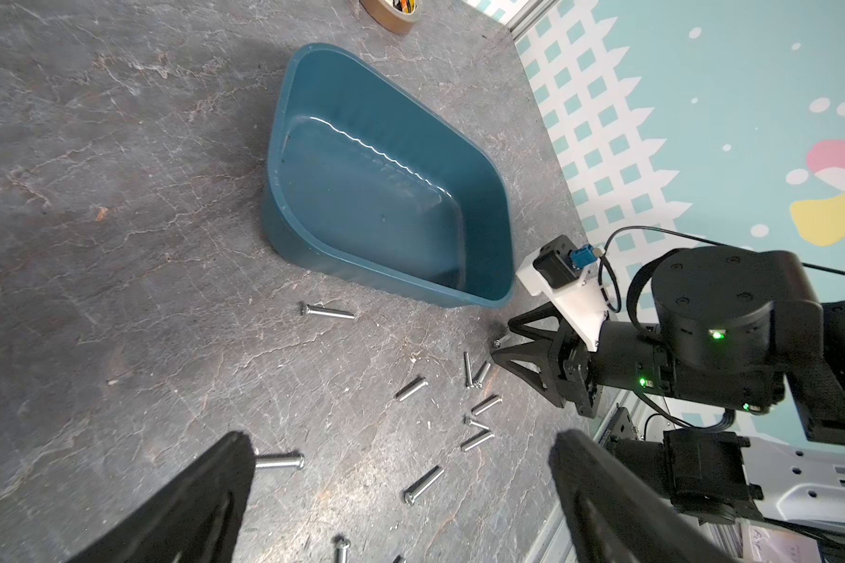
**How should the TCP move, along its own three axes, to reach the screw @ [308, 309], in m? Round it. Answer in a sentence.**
Using the gripper's own axes, the move from the fingertips to the screw @ [308, 309] is 0.07 m left, 0.04 m down and 0.13 m forward.

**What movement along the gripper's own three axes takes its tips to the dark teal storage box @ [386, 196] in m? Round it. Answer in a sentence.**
For the tool tip to get to the dark teal storage box, move it 0.01 m left, 0.01 m up and 0.25 m forward.

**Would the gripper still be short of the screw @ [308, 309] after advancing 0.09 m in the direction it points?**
yes

